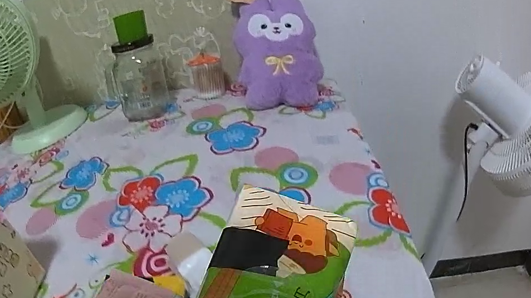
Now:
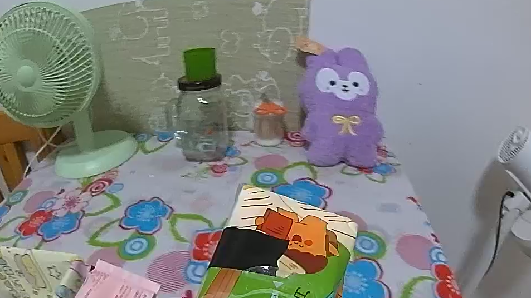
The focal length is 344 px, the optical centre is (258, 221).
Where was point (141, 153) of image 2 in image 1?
[89, 121]
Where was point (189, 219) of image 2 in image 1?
[122, 171]
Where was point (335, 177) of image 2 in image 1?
[272, 117]
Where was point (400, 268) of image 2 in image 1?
[332, 195]
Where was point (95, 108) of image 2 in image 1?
[44, 85]
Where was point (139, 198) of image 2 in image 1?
[80, 160]
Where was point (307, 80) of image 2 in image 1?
[240, 28]
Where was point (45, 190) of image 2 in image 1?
[1, 168]
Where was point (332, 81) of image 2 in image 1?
[264, 25]
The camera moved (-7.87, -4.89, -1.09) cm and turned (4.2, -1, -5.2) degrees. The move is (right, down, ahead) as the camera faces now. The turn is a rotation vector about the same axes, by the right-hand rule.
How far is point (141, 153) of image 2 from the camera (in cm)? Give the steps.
Same point in image 1: (89, 121)
Lens distortion: too large to triangulate
Estimated depth ≈ 62.0 cm
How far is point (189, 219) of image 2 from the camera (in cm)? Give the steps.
Same point in image 1: (122, 171)
Lens distortion: too large to triangulate
Estimated depth ≈ 45.0 cm
